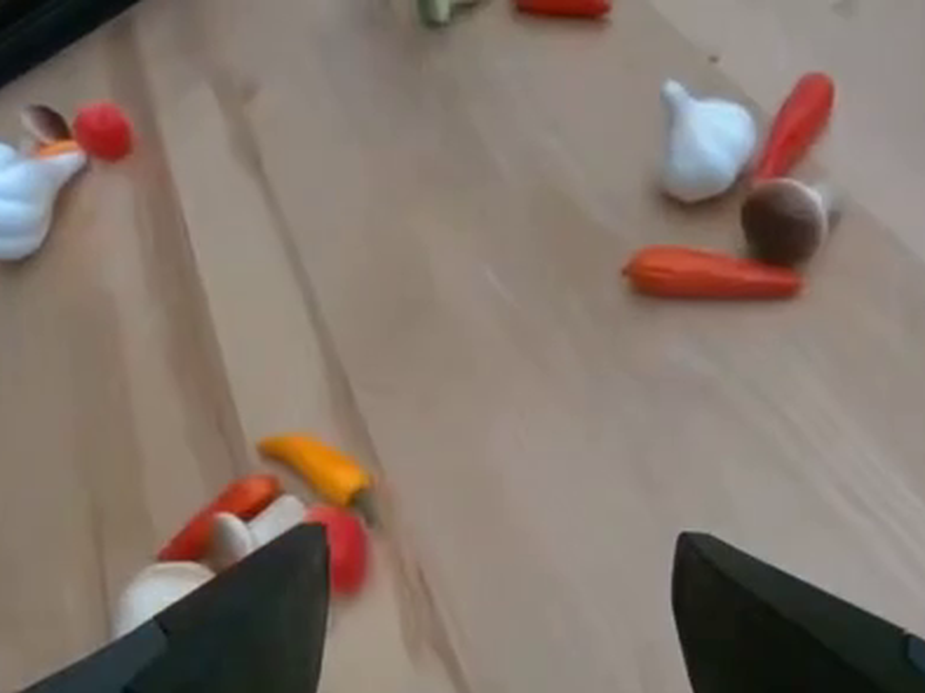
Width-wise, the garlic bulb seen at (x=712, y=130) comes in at 2.9 centimeters.
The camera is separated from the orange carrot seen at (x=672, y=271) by 25.6 centimeters.
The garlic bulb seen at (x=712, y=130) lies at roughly 25.8 centimeters from the camera.
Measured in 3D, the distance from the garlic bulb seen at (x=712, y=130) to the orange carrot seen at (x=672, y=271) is 5.1 centimeters.
